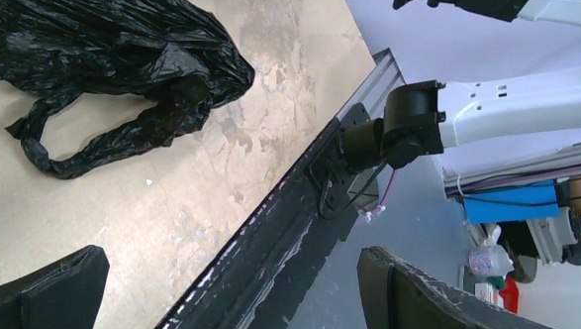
The spot at pixel (13, 28) is at a depth of 10.7 inches.
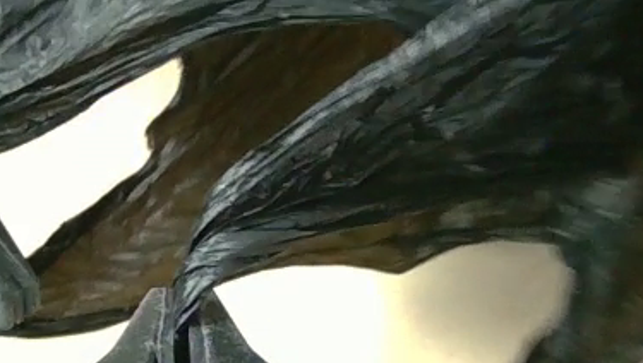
The spot at pixel (264, 345) is at a depth of 15.9 inches.
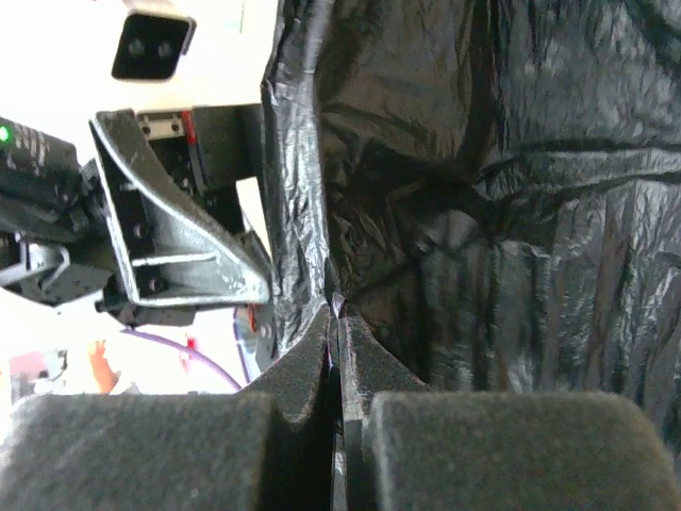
The spot at pixel (57, 369) is at a depth of 48.2 inches.
